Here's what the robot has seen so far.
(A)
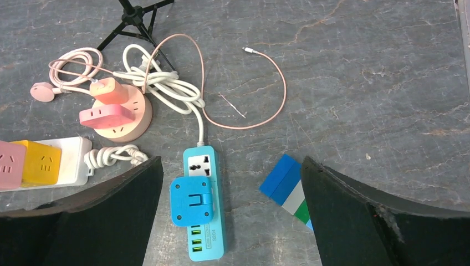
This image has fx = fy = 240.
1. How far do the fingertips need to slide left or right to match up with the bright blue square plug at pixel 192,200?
left by 5.4 cm
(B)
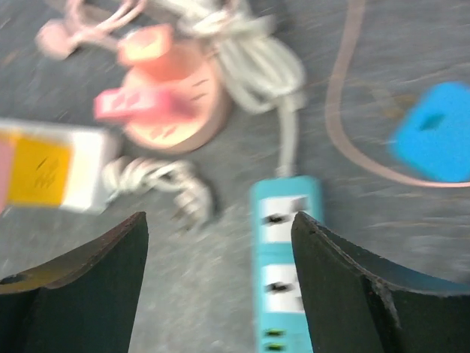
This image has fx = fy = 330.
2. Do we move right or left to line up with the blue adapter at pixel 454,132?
right
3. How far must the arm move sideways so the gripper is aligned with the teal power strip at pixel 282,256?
right by 4.5 cm
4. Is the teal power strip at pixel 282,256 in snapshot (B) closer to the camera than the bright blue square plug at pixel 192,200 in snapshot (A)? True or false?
true
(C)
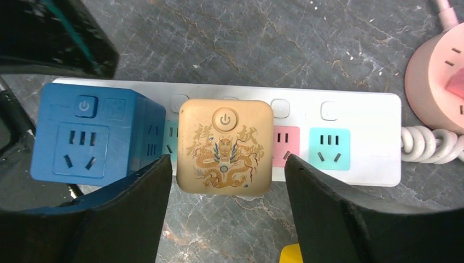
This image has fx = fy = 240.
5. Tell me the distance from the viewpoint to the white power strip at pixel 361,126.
19.4 cm
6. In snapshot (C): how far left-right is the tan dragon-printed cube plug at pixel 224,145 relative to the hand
left by 0.2 cm
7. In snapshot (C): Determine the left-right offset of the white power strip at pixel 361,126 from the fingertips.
right by 10.9 cm
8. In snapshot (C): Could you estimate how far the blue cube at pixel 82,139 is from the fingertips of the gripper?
8.7 cm
